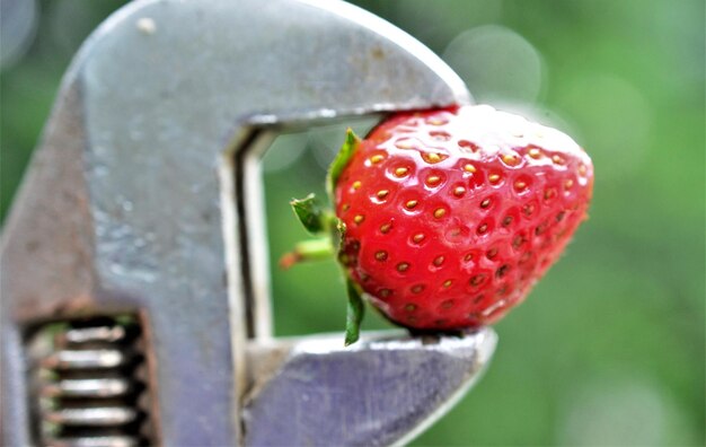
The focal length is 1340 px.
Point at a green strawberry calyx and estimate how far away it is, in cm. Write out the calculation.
Position in the image: (329, 235)
Edge pixels: (345, 343), (347, 131)
Apparent size = √((347 − 345)² + (343 − 131)²) = 212 px
Physical size ≈ 2.5 cm
Distance from the camera = focal length × physical size / apparent size = 1340 × 2.5 / 212 = 15.8 cm
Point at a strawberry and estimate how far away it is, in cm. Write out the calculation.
Position in the image: (452, 215)
Edge pixels: (290, 260), (590, 167)
Apparent size = √((590 − 290)² + (260 − 167)²) = 314 px
Physical size ≈ 3.5 cm
Distance from the camera = focal length × physical size / apparent size = 1340 × 3.5 / 314 = 14.9 cm
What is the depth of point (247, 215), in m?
0.168
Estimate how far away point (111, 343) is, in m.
0.160
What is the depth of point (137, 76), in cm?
15.6
